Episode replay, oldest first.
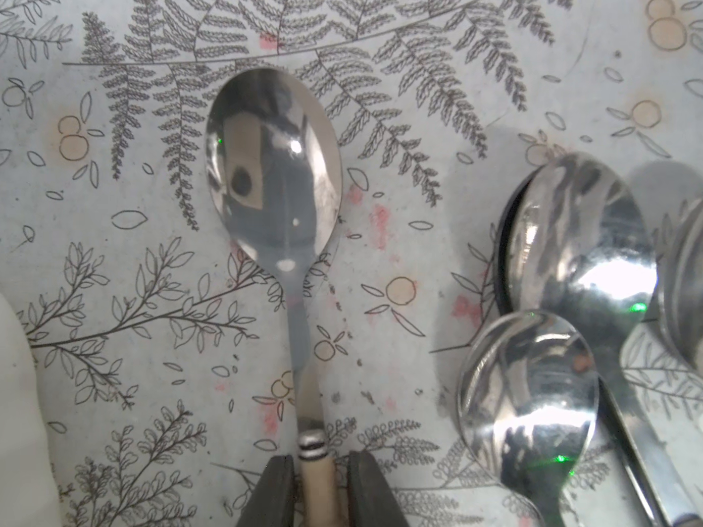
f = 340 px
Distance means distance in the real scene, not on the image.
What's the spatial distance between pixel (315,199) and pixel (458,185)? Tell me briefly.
Between pixel (315,199) and pixel (458,185), the distance is 4.4 cm.
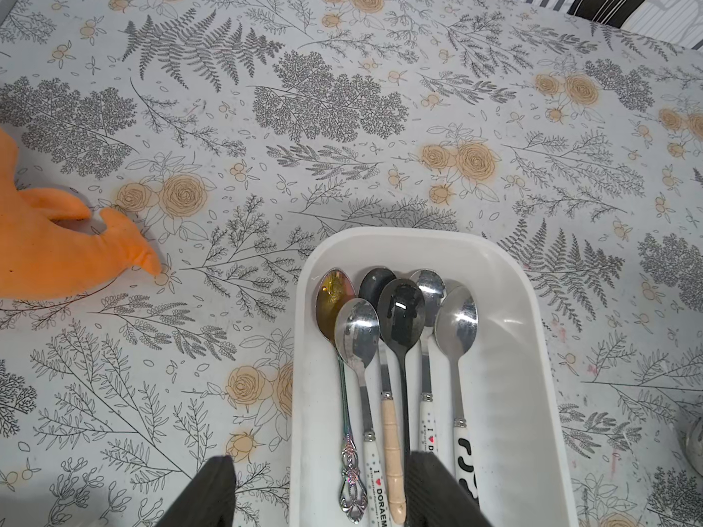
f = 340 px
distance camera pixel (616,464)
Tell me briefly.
In camera coordinates, pixel (616,464) has a depth of 29.0 cm.
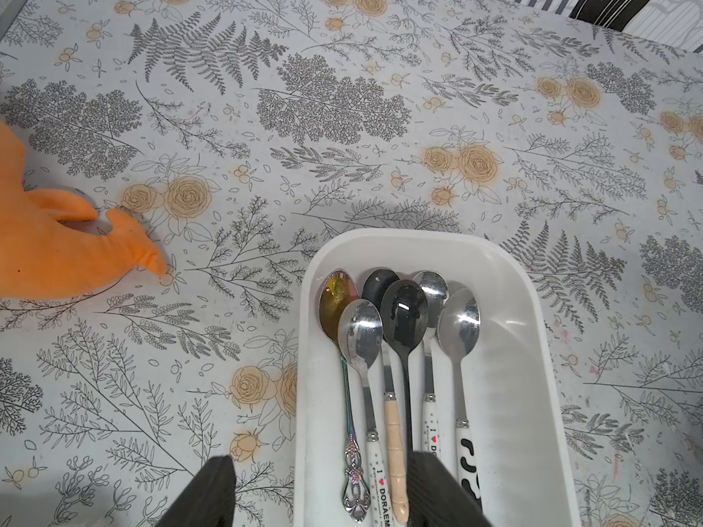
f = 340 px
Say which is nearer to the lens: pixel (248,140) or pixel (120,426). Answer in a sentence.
Of pixel (120,426) and pixel (248,140), the one nearer the lens is pixel (120,426).
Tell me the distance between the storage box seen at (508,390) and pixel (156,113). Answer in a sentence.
The vector from the storage box seen at (508,390) to pixel (156,113) has a length of 37.5 cm.
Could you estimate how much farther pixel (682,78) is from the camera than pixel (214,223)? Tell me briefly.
Depth-wise, pixel (682,78) exceeds pixel (214,223) by 17.3 cm.
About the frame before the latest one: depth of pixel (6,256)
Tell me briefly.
In camera coordinates, pixel (6,256) has a depth of 19.4 cm.
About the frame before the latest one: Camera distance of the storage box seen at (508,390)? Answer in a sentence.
The storage box seen at (508,390) has a depth from the camera of 26.3 cm.
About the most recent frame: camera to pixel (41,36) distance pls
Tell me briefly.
The distance from the camera to pixel (41,36) is 31.1 cm.
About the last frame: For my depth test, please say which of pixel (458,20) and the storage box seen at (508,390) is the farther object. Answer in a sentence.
Comparing pixel (458,20) with the storage box seen at (508,390), the object at greater depth is pixel (458,20).
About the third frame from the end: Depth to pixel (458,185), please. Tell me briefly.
Pixel (458,185) lies at roughly 10.5 cm from the camera.
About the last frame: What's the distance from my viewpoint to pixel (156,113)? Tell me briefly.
The z-distance from the camera to pixel (156,113) is 30.8 cm.
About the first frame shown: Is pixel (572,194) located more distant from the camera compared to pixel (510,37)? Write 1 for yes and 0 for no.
0
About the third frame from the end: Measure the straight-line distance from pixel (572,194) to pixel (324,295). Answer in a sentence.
The real-world distance between pixel (572,194) and pixel (324,295) is approximately 6.6 cm.
